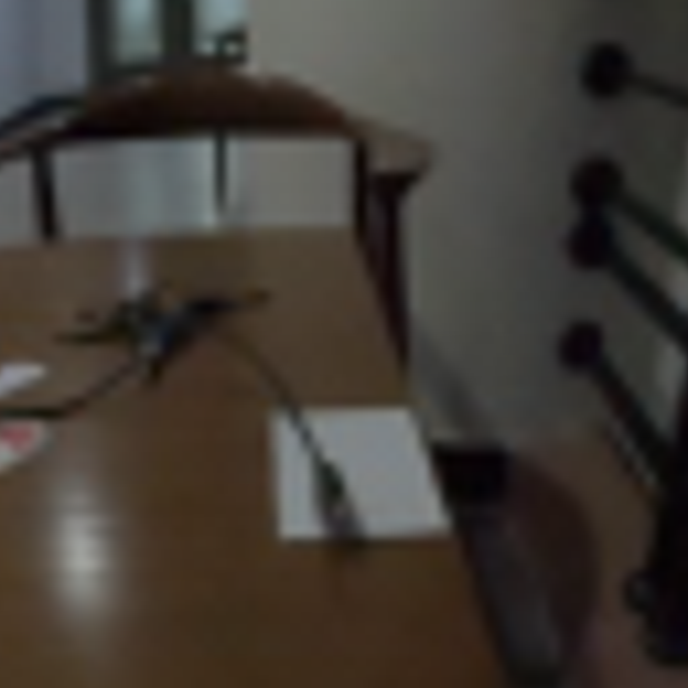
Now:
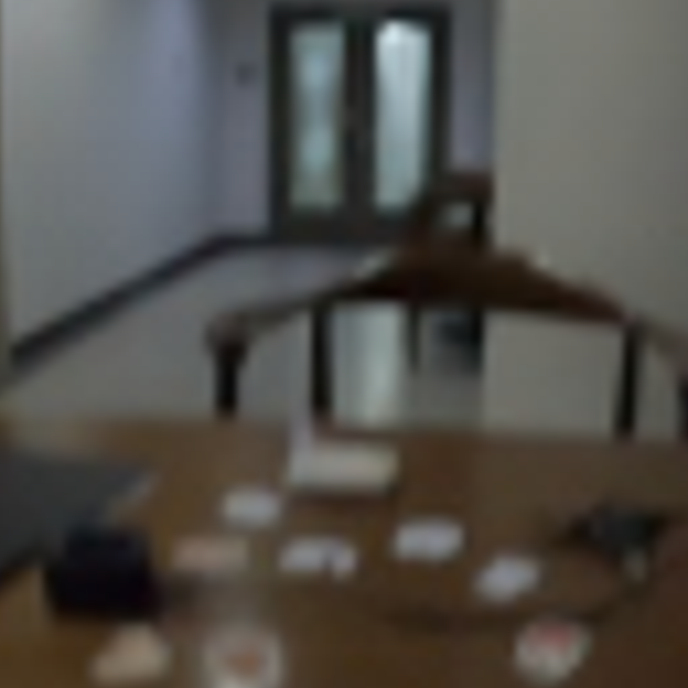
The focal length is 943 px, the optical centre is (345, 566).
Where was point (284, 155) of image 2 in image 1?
[104, 13]
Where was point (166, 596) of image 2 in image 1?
out of view
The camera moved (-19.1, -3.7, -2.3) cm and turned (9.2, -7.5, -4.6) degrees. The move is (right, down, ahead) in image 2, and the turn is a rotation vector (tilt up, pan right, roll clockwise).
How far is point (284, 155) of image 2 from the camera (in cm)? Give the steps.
Same point in image 1: (104, 13)
Lens distortion: too large to triangulate
Estimated depth ≈ 642.7 cm
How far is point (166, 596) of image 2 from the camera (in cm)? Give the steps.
Same point in image 1: out of view, so can't triangulate
Estimated depth ≈ 47.5 cm
